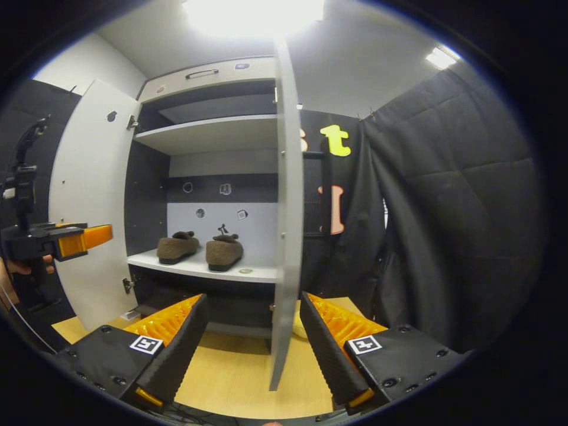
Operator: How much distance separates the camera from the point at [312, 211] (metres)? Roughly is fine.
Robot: Maybe 1.05 metres.
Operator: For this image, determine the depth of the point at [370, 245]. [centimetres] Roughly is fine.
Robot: Roughly 108 centimetres from the viewpoint.
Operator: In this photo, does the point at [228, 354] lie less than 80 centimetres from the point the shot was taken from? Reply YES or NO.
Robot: YES
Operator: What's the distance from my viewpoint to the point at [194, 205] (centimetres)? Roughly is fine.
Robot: Close to 72 centimetres.
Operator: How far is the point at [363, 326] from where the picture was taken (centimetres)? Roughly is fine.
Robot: It's 9 centimetres away.
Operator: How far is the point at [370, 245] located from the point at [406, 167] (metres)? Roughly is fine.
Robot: Close to 0.58 metres.
